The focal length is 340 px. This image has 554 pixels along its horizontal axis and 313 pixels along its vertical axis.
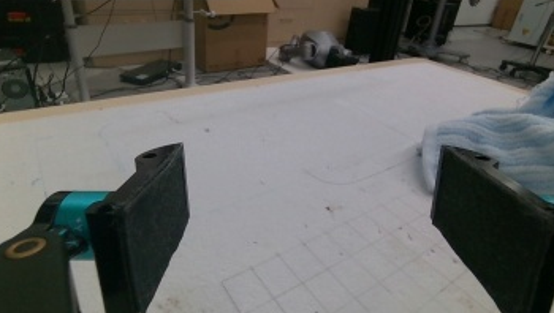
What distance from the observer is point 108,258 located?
6.8 cm

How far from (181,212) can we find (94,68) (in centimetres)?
253.8

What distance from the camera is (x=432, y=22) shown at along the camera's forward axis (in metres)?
3.353

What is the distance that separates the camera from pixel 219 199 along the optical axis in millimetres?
256

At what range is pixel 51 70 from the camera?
77.97 inches

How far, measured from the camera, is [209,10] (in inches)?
83.16

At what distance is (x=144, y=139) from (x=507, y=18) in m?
5.077

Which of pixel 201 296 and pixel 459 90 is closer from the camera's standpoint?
pixel 201 296

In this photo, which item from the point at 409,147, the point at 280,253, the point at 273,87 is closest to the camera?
the point at 280,253

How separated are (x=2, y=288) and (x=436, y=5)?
395.0cm

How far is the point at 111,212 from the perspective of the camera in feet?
0.217

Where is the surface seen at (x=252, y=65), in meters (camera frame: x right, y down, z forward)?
(-0.181, -0.674, 2.529)

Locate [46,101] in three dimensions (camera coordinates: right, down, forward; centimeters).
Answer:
(-112.4, -26.7, 166.0)

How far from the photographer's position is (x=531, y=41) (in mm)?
3610

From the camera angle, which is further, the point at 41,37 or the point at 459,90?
the point at 41,37

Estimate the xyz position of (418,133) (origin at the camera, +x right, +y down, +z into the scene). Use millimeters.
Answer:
(160, -26, 388)

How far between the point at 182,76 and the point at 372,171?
6.966 ft

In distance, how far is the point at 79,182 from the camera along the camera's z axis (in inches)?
10.15

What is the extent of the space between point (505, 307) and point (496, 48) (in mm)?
4495

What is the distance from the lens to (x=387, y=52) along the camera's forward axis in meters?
1.577

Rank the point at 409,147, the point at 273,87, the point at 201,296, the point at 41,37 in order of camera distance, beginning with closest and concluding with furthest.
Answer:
the point at 201,296
the point at 409,147
the point at 273,87
the point at 41,37

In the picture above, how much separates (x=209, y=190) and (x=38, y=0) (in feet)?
7.809

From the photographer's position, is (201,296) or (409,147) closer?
(201,296)
